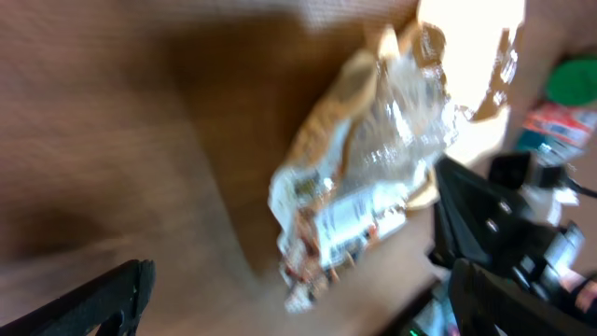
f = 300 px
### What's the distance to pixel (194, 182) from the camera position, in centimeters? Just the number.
10.9

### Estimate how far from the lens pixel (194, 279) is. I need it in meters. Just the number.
0.131

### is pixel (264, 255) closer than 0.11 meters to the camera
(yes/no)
No.

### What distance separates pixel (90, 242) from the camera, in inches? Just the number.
3.7

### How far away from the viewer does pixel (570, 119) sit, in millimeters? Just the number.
419

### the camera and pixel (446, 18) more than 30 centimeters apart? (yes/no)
No.

